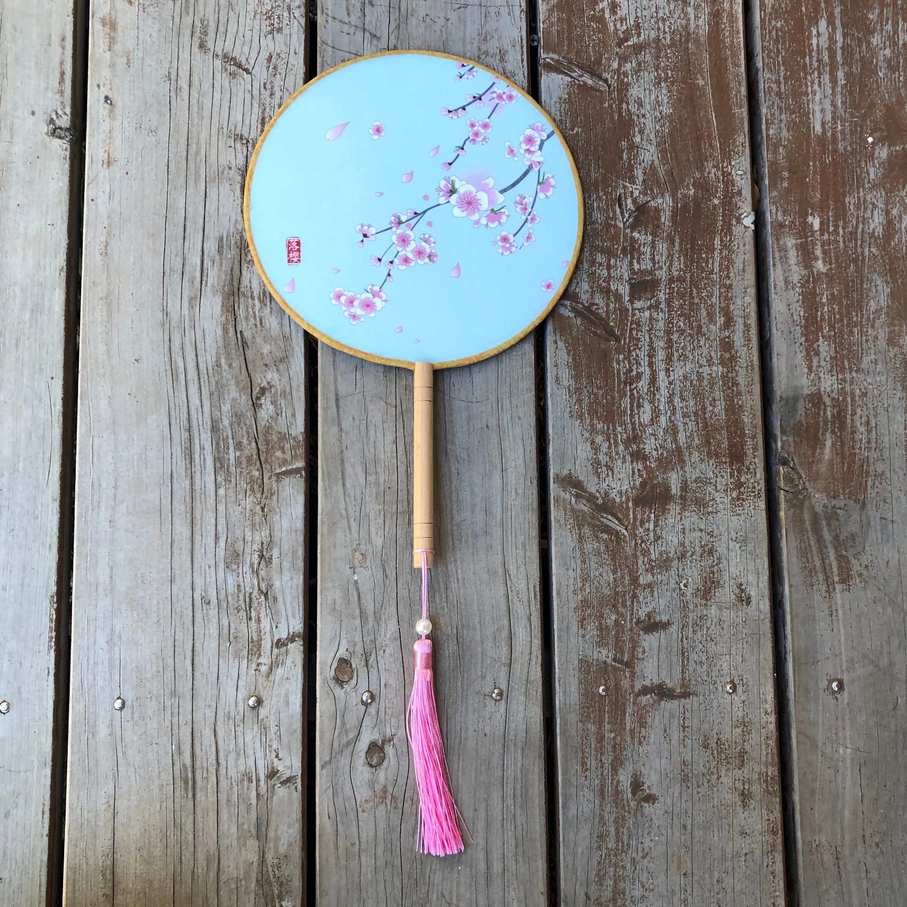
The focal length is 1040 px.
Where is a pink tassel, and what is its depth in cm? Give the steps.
Location: (431, 750)
Edge pixels: (423, 552), (439, 854)
Size in the image = √((439 − 423)² + (854 − 552)²) = 302 px
True size ≈ 20.4 cm
Depth = focal length × true size ÷ size in the image = 1040 × 20.4 ÷ 302 = 70.3 cm
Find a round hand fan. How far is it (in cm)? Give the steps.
Location: (418, 258)
Edge pixels: (407, 51), (440, 851)
Size in the image = √((440 − 407)² + (851 − 51)²) = 801 px
True size ≈ 56.1 cm
Depth = focal length × true size ÷ size in the image = 1040 × 56.1 ÷ 801 = 72.8 cm
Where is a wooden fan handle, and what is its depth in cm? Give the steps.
Location: (423, 463)
Edge pixels: (420, 565), (423, 362)
Size in the image = √((423 − 420)² + (565 − 362)²) = 203 px
True size ≈ 14.0 cm
Depth = focal length × true size ÷ size in the image = 1040 × 14.0 ÷ 203 = 71.7 cm
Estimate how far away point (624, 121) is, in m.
0.767
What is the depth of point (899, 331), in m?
0.767
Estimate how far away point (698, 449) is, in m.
0.750
